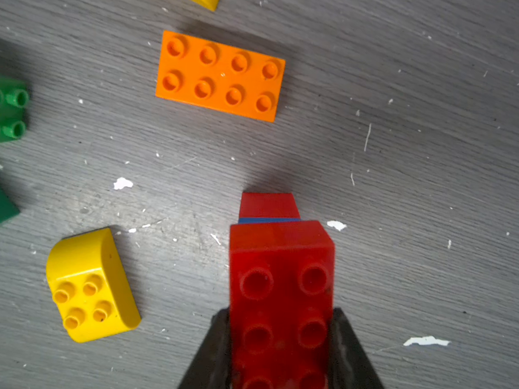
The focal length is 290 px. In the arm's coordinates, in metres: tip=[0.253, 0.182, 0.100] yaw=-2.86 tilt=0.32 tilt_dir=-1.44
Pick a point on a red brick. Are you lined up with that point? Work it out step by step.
Red brick: pixel (280, 254)
Going straight down, the gripper lands at: (284, 322)
Error right in the image ≈ -0.003 m
Error up in the image ≈ 0.027 m
Image right, in the arm's axes = (cos(yaw), sin(yaw)) = (cos(-2.86), sin(-2.86)) = (-0.961, -0.278)
Image up, in the arm's axes = (-sin(yaw), cos(yaw)) = (0.278, -0.961)
Move = error right * image right + error up * image up = -0.003 * (-0.961, -0.278) + 0.027 * (0.278, -0.961) = (0.010, -0.025) m
New position = tip + move = (0.253, 0.182) + (0.010, -0.025) = (0.263, 0.157) m
Distance to move = sqrt(0.010^2 + (-0.025)^2) = 0.027 m
Lined up (within 0.02 m)? 0.027 >= 0.02, so no
